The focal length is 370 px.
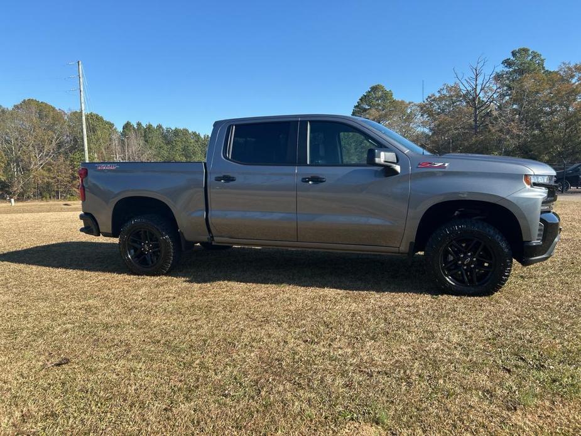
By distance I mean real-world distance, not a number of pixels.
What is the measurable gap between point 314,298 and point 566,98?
35.8 m

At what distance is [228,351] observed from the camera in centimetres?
273

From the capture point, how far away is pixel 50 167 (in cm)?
4738

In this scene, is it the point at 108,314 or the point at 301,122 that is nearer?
the point at 108,314

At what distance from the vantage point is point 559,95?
3019 centimetres

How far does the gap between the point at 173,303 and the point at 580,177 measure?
86.2 feet

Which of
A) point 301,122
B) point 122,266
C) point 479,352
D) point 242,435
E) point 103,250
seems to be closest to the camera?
point 242,435

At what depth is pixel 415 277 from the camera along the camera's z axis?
179 inches

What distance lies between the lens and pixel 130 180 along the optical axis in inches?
188

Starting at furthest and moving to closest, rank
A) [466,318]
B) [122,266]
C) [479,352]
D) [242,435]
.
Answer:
1. [122,266]
2. [466,318]
3. [479,352]
4. [242,435]

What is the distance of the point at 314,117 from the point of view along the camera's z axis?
4320mm

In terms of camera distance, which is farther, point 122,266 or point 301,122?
point 122,266

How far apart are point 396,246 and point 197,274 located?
254 centimetres

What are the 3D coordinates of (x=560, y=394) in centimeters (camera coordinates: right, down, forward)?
(155, 102, 214)

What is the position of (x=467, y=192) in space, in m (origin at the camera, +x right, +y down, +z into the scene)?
(1.75, -0.25, 3.67)

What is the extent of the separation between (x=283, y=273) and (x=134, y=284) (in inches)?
71.7

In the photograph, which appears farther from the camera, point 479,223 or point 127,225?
point 127,225

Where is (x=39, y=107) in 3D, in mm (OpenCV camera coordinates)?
(-36650, -16172, 54281)

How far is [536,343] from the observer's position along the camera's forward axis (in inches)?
108

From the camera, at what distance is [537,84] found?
31906 mm

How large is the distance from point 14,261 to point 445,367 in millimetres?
6325

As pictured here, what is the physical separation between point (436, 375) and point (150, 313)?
8.32 ft

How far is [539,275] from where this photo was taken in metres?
4.40
